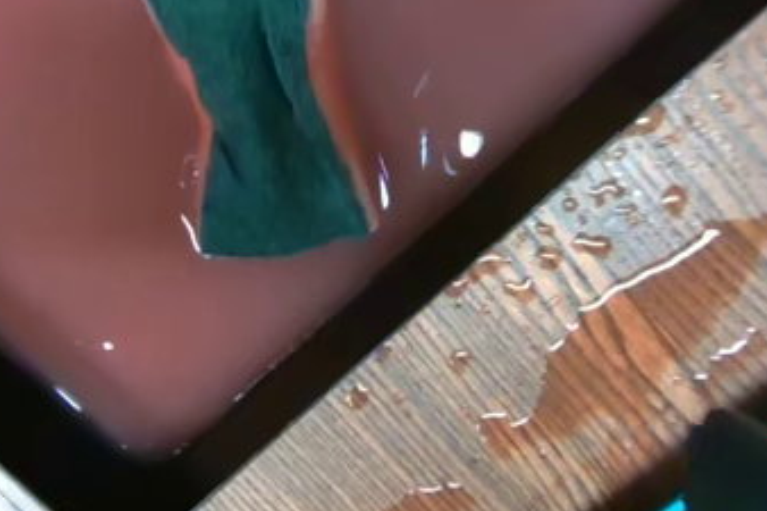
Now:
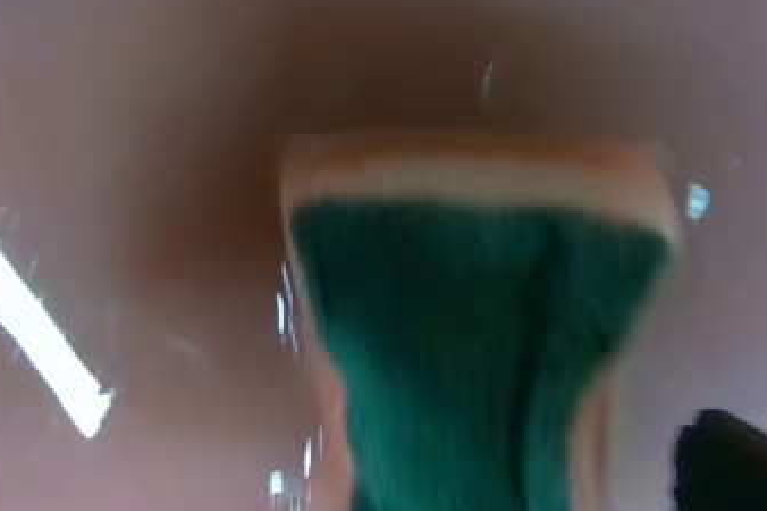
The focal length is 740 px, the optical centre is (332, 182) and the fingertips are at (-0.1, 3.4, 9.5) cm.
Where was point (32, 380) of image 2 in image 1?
[59, 142]
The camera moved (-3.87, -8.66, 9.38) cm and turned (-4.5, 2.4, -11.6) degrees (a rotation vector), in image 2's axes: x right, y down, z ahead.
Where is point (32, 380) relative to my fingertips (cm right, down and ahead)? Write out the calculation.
Match in image 1: (59, 142)
Lens distortion: small
With the camera's turn undone = (59, 142) rotated by (4.5, -2.4, 11.6) degrees = (40, 24)
Disparity in y = 24 - 380 = -356 px
Pixels from centre = 24 - 182 = -158 px
Depth = (focal length * move down - pixels from centre * move ahead) / disparity = (740 * (-8.66) - (-158) * 9.38) / (-356) = (-6408.4 - (-1482.04)) / (-356) = -4926.36 / (-356) = 13.8 cm
Right of the camera = (x - centre x) * depth / focal length = (32 - 332) * 13.8 / 740 = -5.6 cm
Down from the camera = (y - centre y) * depth / focal length = (380 - 182) * 13.8 / 740 = 3.7 cm
From the fingertips = (right, down, depth) - fingertips = (-5.6, 3.7, 13.8) - (-0.1, 3.4, 9.5) = (-5.5, 0.3, 4.3) cm
If I closed now, would that point be between the fingertips? no
